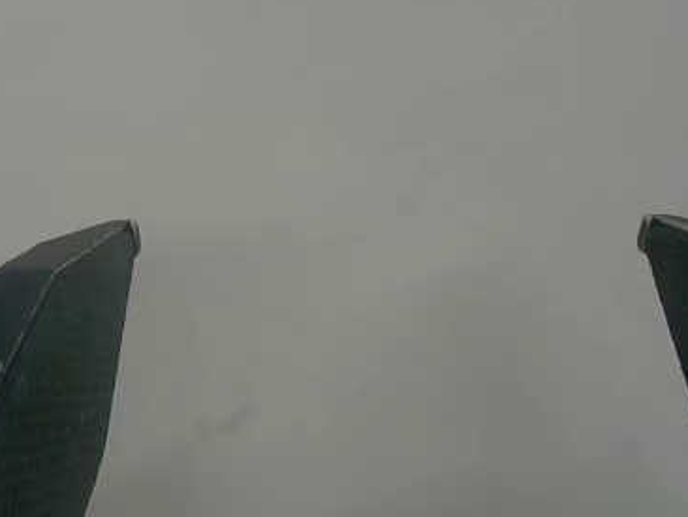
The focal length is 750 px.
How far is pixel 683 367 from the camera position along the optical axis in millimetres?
97

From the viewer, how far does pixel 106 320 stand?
0.087 m

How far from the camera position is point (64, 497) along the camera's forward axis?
73mm

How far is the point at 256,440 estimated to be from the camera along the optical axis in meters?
0.118

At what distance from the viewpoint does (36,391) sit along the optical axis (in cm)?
6.7
